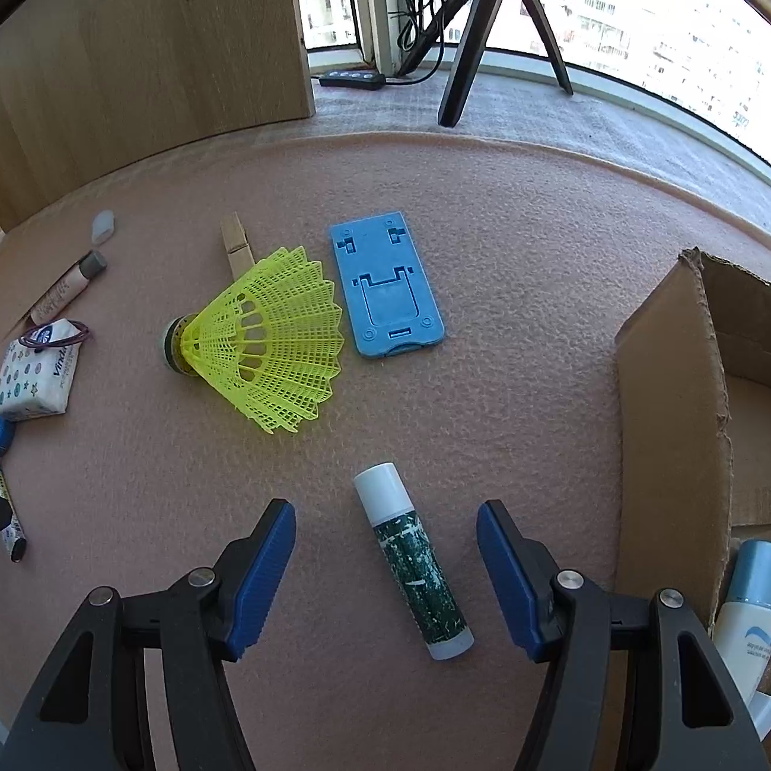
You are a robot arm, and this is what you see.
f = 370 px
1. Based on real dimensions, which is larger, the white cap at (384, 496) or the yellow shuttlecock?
The yellow shuttlecock
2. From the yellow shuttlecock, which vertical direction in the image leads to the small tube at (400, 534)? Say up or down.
Down
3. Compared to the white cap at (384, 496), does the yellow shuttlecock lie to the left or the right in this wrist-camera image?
Left
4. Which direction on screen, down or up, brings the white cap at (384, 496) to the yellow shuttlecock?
Up
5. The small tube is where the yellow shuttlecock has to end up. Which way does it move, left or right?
Right
